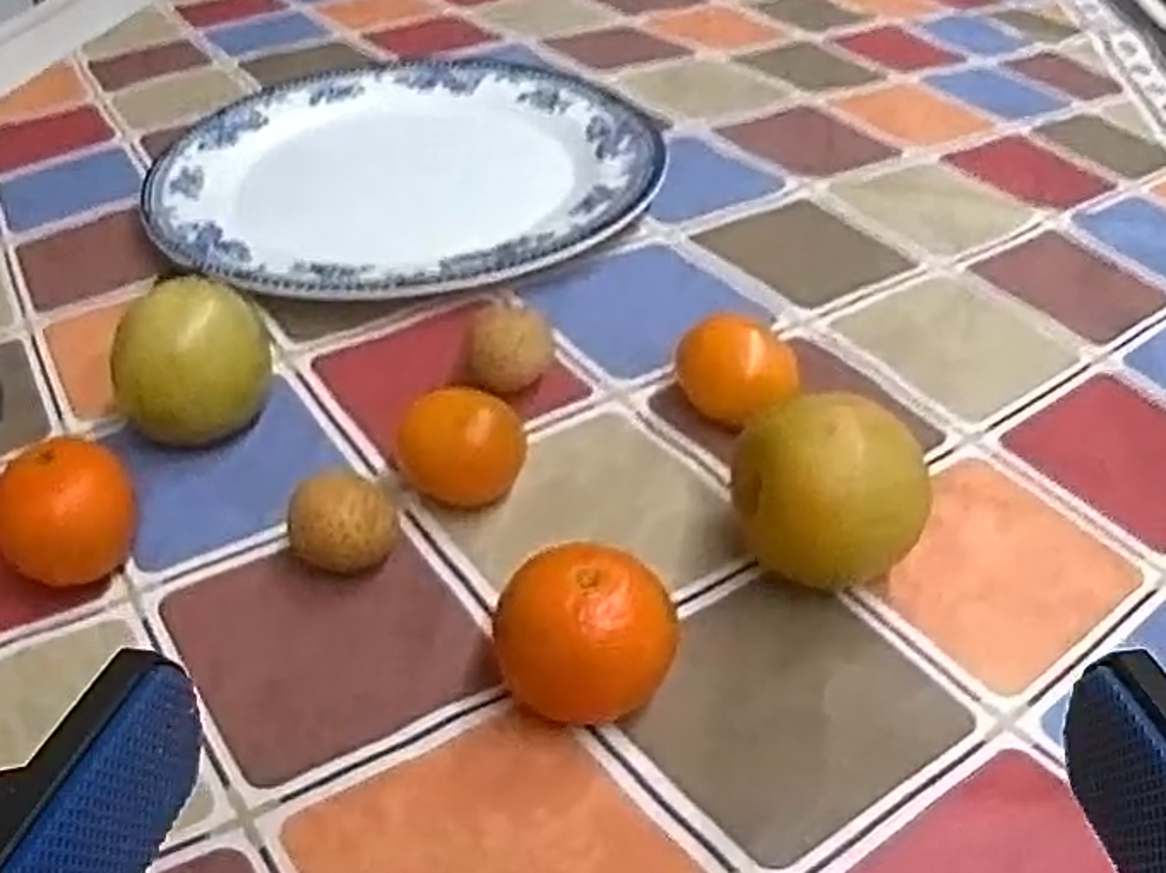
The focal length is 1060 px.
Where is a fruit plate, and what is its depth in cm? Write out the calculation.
Position in the image: (404, 180)
Opposite edges: (140, 207), (663, 155)
Size in the image = sqrt((663 - 140)^2 + (207 - 155)^2) = 526 px
Physical size: about 21.5 cm
Distance from the camera = focal length * physical size / size in the image = 1060 * 21.5 / 526 = 43.3 cm
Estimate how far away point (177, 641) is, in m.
0.234
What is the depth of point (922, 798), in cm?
20.8
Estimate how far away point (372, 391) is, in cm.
31.8
